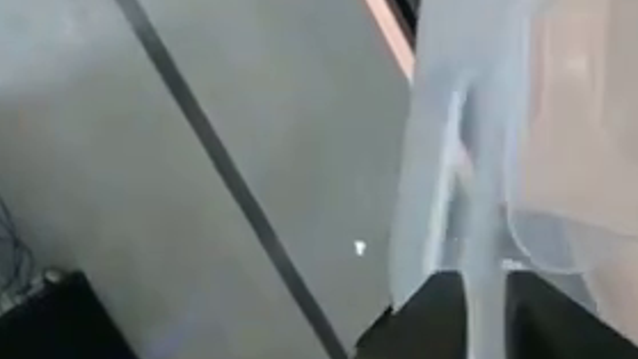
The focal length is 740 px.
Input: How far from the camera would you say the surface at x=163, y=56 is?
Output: Somewhere near 1.976 metres.
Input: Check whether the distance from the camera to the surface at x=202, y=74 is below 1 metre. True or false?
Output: false
